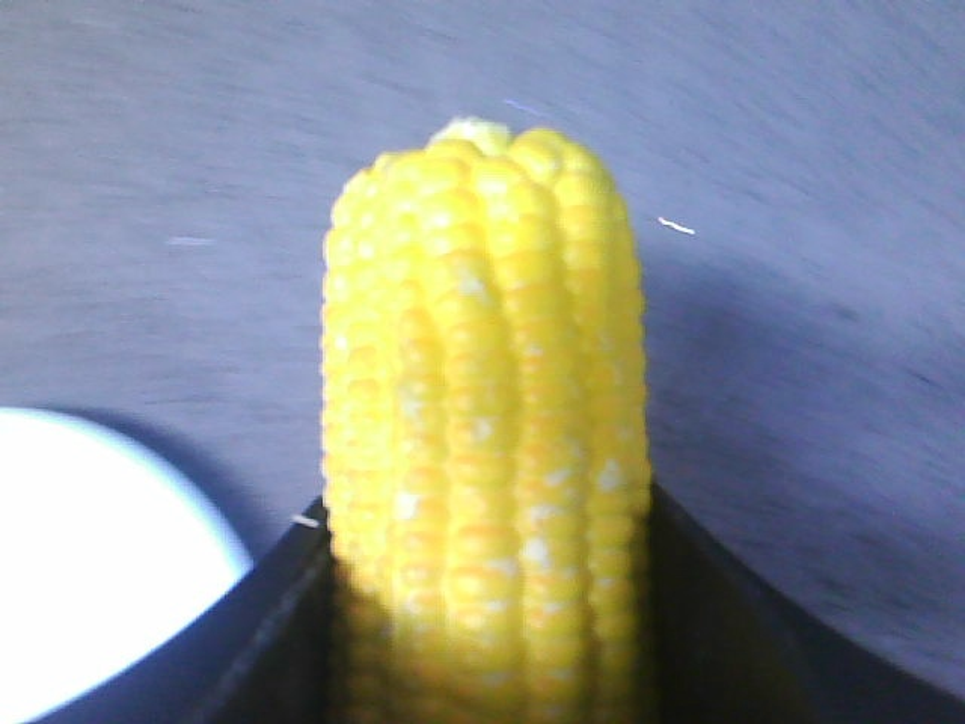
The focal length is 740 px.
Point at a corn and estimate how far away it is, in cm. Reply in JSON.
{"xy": [487, 468], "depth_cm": 8.6}
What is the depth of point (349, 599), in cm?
8.3
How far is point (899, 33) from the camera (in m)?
0.25
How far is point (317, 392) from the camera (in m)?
0.23
